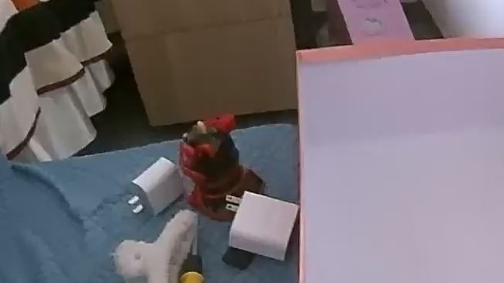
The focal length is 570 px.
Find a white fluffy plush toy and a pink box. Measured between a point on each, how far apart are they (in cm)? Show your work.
White fluffy plush toy: at (146, 266), depth ≈ 50.2 cm
Pink box: at (491, 203), depth ≈ 49.6 cm
Offset in the image plane ≈ 33.2 cm
Depth offset = 50.2 − 49.6 = 0.6 cm
Total distance = √(offset in the image plane² + depth offset²) = √(33.2² + 0.6²) = 33.2 cm
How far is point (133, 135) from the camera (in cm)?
142.0
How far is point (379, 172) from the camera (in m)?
0.564
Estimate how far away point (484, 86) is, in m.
0.536
